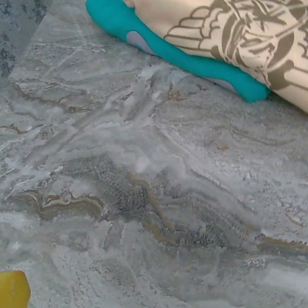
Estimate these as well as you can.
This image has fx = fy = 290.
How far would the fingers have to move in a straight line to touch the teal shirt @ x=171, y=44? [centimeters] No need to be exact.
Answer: 23 cm
